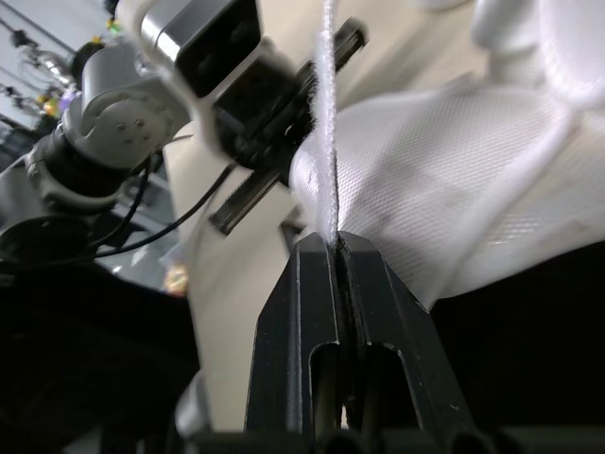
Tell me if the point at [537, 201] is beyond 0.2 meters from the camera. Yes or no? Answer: No
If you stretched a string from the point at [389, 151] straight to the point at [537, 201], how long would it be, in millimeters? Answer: 41 millimeters
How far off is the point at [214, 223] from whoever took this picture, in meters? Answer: 0.197 meters
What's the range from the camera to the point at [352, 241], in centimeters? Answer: 8.7 centimeters
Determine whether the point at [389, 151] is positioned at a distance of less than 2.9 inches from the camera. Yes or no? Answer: No
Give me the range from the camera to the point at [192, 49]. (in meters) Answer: 0.142 meters
